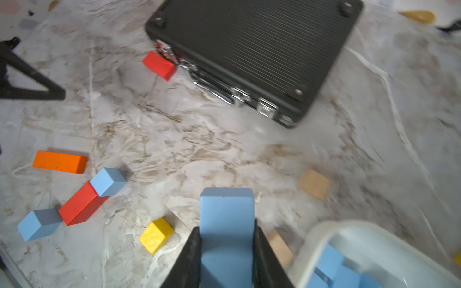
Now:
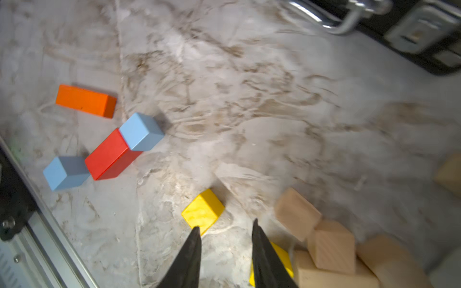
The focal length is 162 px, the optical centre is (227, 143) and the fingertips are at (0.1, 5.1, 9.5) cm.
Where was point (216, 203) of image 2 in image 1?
[167, 227]
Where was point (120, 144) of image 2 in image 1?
[90, 193]
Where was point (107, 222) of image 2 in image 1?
[75, 263]
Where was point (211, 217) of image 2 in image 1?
[161, 237]
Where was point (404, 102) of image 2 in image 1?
[276, 144]
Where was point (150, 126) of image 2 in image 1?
[116, 176]
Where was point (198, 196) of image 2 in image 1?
[151, 224]
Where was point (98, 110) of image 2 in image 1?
[71, 168]
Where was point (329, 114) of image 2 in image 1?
[237, 155]
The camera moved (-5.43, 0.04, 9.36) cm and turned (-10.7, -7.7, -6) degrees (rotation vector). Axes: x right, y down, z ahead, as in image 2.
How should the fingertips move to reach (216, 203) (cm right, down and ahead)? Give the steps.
Same point in image 1: (167, 227)
Lens distortion: small
Without the rotation = (167, 227) rotated by (10.7, 7.7, 6) degrees = (188, 184)
Disparity in x = 188 - 216 = -28 px
Pixels from centre = 188 - 227 = -39 px
Depth = (focal length * move right - pixels from centre * move ahead) / disparity = (162 * (-5.43) - (-39) * 9.36) / (-28) = (-879.66 - (-365.04)) / (-28) = -514.62 / (-28) = 18.4 cm
Right of the camera: about -1.2 cm
Down from the camera: about 6.4 cm
From the fingertips = (right, down, depth) - fingertips = (-1.2, 6.4, 18.4) - (0.1, 5.1, 9.5) = (-1.3, 1.3, 8.9) cm
Would the fingertips close on that exact spot? no
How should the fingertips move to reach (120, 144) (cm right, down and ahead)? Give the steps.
Same point in image 1: (90, 193)
Lens distortion: small
Without the rotation = (90, 193) rotated by (10.7, 7.7, 6) degrees = (125, 147)
Disparity in x = 125 - 120 = 5 px, too small to triangulate
Depth: about 18.5 cm
Right of the camera = (x - centre x) * depth / focal length = (120 - 227) * 18.5 / 162 = -12.2 cm
Down from the camera = (y - centre y) * depth / focal length = (144 - 143) * 18.5 / 162 = 0.1 cm
From the fingertips = (right, down, depth) - fingertips = (-12.2, 0.1, 18.5) - (0.1, 5.1, 9.5) = (-12.3, -5.0, 9.0) cm
Would the fingertips close on that exact spot? no
